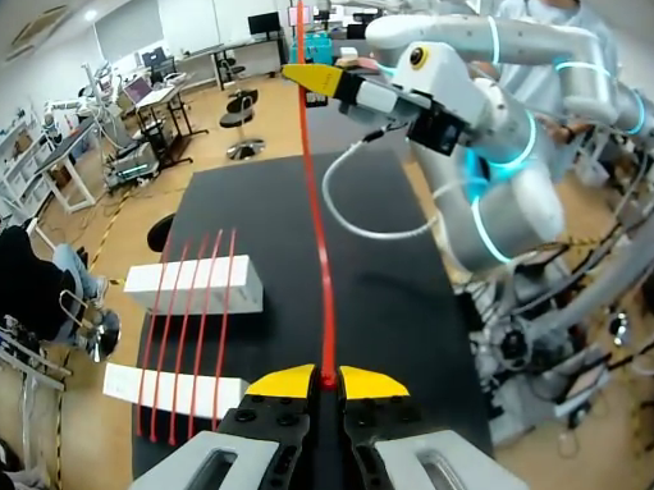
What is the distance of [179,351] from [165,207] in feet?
6.735

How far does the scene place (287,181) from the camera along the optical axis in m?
0.774

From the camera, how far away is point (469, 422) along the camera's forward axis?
35.1 centimetres

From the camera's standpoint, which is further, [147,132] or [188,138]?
[188,138]

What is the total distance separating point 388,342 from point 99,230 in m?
2.717

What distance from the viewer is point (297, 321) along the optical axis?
0.504 meters

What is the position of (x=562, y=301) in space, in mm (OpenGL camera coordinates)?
(1162, -271, -941)

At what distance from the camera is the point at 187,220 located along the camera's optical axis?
27.53 inches

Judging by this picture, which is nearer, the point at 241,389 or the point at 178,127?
the point at 241,389

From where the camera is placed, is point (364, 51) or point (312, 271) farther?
point (364, 51)

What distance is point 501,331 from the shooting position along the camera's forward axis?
1.018 m

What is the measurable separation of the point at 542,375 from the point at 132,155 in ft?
11.180

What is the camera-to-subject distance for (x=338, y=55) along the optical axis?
1674 mm

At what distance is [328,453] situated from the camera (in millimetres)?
346

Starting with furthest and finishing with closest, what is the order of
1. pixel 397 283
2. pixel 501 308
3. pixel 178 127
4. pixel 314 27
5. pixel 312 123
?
pixel 314 27 → pixel 178 127 → pixel 312 123 → pixel 501 308 → pixel 397 283

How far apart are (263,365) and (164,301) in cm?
23.0

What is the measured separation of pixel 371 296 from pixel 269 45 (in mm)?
4637

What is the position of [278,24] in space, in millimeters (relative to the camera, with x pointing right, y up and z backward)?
(-778, 3447, -3153)

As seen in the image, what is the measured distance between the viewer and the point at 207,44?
357.2cm

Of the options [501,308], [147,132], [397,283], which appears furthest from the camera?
[147,132]

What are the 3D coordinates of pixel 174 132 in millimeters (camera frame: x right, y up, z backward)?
(-1894, 1407, -2782)

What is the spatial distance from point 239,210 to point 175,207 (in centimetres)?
164.5

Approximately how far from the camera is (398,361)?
442 mm
